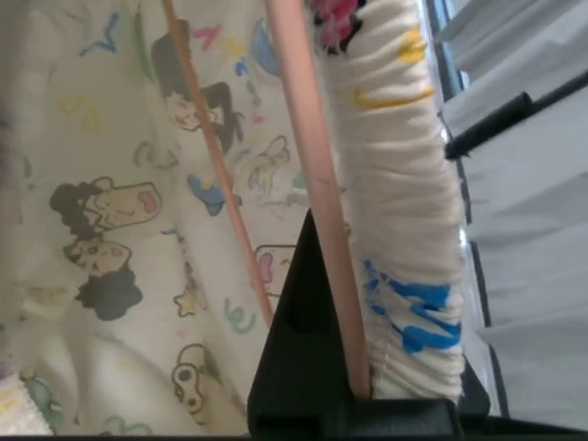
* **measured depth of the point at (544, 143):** 1.39 m
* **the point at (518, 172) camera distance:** 1.45 m
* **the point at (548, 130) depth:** 1.39 m
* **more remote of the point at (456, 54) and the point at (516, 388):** the point at (456, 54)
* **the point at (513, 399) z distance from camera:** 1.34 m
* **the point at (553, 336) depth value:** 1.25 m
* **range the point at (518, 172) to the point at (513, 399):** 0.82 m
